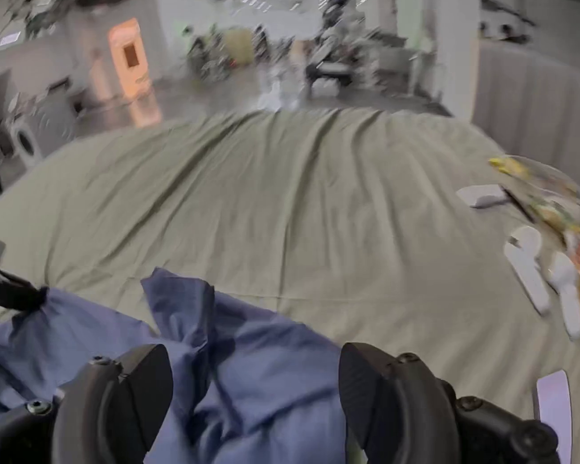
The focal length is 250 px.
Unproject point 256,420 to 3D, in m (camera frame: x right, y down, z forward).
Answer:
(-0.023, 0.154, 0.169)

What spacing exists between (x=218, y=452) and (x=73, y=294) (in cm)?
30.0

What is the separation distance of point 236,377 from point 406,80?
16.495ft

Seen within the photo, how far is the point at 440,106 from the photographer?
2.640 metres

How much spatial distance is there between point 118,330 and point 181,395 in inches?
5.04

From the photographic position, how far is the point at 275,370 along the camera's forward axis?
206 mm

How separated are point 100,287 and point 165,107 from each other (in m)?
4.253

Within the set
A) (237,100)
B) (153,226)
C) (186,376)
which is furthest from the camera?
(237,100)

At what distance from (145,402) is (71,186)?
760 millimetres

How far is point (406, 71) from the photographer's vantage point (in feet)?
12.505

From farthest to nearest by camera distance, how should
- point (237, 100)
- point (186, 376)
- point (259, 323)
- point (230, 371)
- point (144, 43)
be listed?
1. point (144, 43)
2. point (237, 100)
3. point (259, 323)
4. point (230, 371)
5. point (186, 376)

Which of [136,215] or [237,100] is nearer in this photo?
[136,215]

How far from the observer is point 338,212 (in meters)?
0.390

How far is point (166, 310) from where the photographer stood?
0.252 m

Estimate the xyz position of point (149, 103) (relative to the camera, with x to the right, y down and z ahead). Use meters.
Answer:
(-2.637, -2.523, 3.953)

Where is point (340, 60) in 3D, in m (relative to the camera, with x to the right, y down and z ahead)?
(0.830, -2.542, 3.200)

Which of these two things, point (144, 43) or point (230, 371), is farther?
point (144, 43)

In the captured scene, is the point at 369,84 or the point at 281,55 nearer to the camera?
the point at 369,84

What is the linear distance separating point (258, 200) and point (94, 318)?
309mm

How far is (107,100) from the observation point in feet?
16.910

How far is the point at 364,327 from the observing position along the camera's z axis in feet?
0.821

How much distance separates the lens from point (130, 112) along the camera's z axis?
3.639 meters

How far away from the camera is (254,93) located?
11.370 feet
